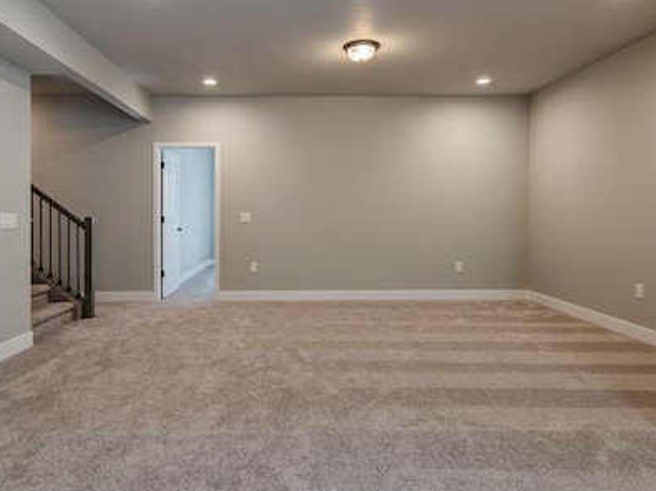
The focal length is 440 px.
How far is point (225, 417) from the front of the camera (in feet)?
8.11

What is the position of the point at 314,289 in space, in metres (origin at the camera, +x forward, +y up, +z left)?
(5.71, -0.54, 0.17)

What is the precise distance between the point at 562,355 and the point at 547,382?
2.13 feet

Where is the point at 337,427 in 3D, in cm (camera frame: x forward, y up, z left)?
(236, -93, -5)

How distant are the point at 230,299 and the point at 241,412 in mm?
3226

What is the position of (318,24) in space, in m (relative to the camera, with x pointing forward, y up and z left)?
(3.28, 1.75, 0.08)

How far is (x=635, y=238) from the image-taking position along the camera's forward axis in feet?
12.9

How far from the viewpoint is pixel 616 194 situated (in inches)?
161

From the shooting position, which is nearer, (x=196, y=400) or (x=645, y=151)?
(x=196, y=400)

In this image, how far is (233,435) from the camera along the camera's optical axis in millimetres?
2276

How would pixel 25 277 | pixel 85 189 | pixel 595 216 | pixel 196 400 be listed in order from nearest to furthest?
pixel 196 400 → pixel 25 277 → pixel 595 216 → pixel 85 189

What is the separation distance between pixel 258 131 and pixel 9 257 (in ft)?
10.1

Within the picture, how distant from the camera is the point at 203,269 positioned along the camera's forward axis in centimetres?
896

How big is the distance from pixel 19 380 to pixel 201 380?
122 cm

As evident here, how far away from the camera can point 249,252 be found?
223 inches

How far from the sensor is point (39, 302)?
466 cm

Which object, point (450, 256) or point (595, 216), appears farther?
point (450, 256)

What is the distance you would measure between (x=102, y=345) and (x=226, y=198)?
94.6 inches

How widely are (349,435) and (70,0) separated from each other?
3333 millimetres

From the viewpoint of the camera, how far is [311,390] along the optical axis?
2828mm

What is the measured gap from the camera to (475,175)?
561 centimetres

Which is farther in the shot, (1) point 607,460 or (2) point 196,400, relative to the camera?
(2) point 196,400

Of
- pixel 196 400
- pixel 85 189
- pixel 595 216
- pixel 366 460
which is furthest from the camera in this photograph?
pixel 85 189
